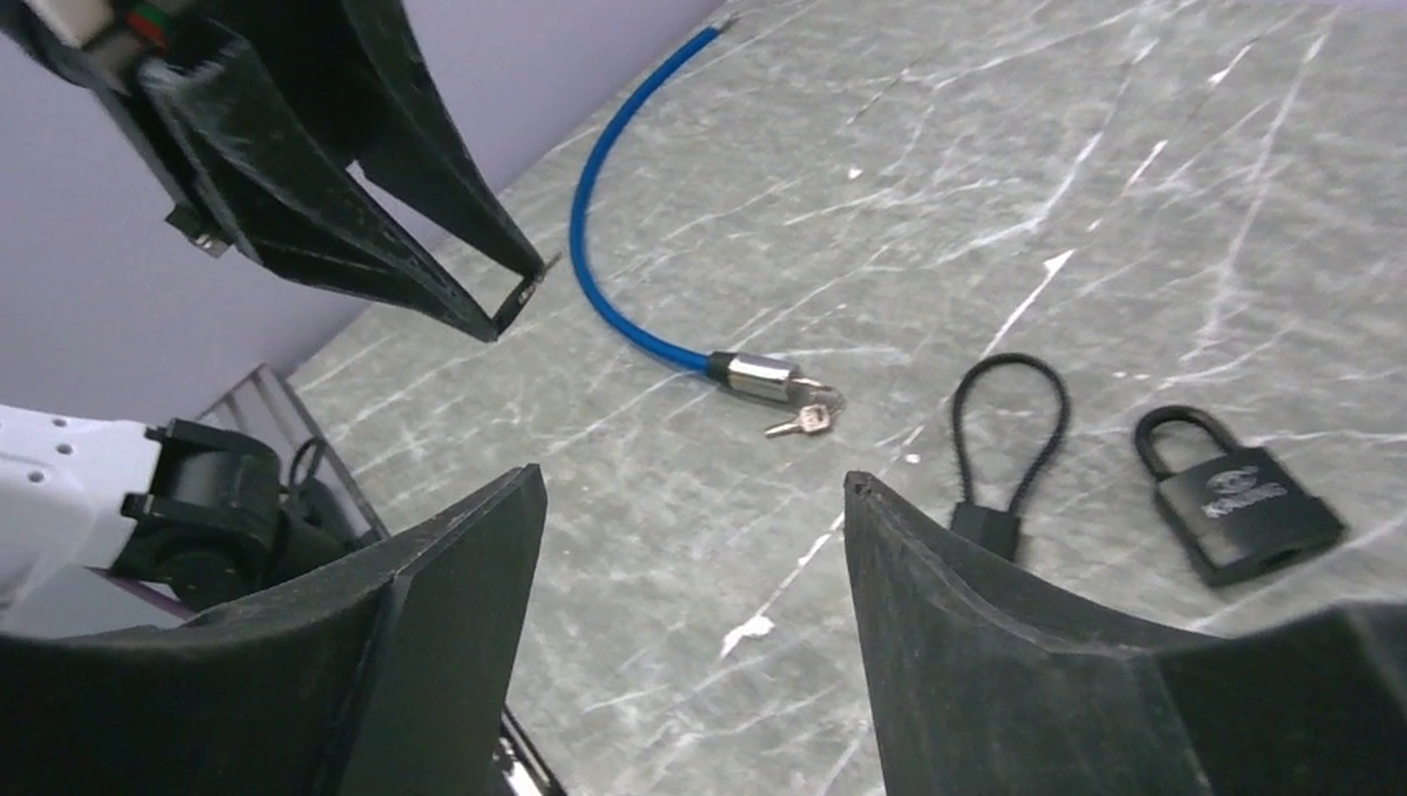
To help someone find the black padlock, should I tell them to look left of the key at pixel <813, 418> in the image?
no
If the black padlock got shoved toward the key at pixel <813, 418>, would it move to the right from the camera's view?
no
